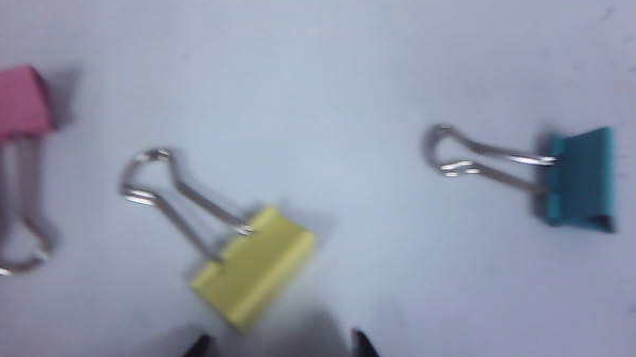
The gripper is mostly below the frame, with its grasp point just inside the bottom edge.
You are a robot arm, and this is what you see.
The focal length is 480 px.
Q: what move, relative to the hand itself, reaches the teal clip @ 577,189
Reply in plain English.
A: 6.7 cm to the right, 1.7 cm up and 3.3 cm forward in the gripper frame.
Q: What's the remaining forward stroke to the pink clip @ 14,108? Reply in plain English.
A: About 3.1 cm.
Q: left or right to line up w/ the pink clip @ 14,108? Reply in plain English.
A: Confirmed: left.
Q: which direction should the robot hand go, and how much, to face the yellow binder clip @ 242,277 straight on
Reply in plain English.
A: You'd go 0.9 cm to the left and 1.0 cm up.
Q: How far is it, along the gripper's heading, from the fingertips to the yellow binder clip @ 242,277? Reply in plain English.
A: 1.0 cm or so.
